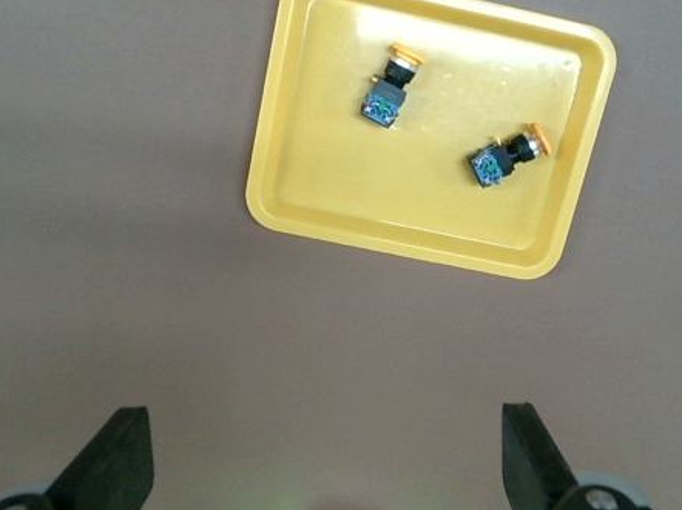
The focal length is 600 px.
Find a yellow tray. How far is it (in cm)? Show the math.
Location: (340, 179)
Edges: (265, 89), (587, 161)
Size in pixels = √((587 - 265)² + (161 - 89)²) = 330 px
Physical size ≈ 33.8 cm
Distance from the camera = focal length · physical size / size in pixels = 600 · 33.8 / 330 = 61.5 cm
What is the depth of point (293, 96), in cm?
61.4
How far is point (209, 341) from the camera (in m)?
0.67
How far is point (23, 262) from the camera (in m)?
0.65
